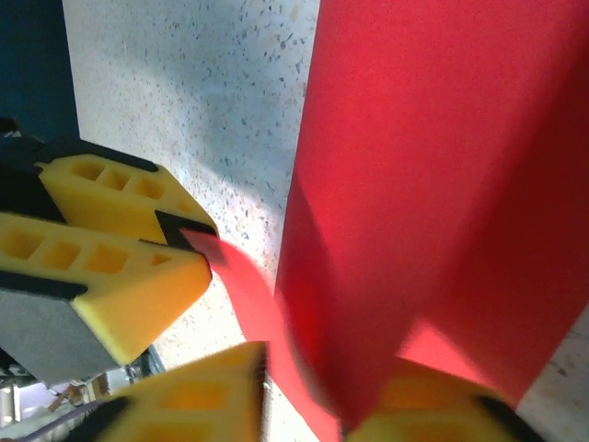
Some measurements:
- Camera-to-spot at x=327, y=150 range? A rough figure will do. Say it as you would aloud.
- twelve centimetres
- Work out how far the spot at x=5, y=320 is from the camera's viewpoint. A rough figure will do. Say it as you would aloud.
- ten centimetres
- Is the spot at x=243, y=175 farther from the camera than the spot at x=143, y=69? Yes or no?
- no
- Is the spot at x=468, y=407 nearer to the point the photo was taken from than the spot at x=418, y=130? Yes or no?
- yes
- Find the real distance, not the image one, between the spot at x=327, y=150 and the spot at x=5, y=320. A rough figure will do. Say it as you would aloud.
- ten centimetres
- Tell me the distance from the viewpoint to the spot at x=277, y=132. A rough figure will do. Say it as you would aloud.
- fourteen centimetres
